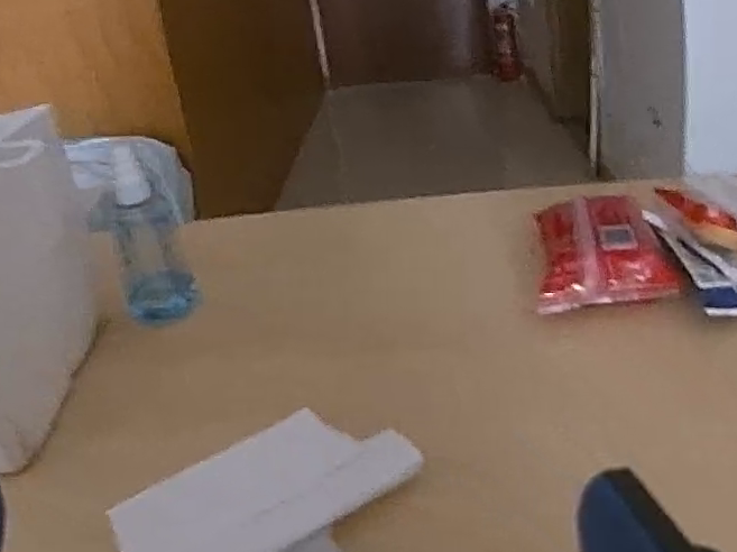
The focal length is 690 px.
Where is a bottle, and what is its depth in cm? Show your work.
Position in the image: (160, 292)
Endpoints: (114, 147), (170, 321)
Span in the image = sqrt((170 - 114)^2 + (321 - 147)^2) = 183 px
Physical span ≈ 12.3 cm
Depth = focal length * physical span / span in the image = 690 * 12.3 / 183 = 46.4 cm
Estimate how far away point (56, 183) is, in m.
0.417
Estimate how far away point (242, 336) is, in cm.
43.4
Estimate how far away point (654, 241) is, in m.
0.373
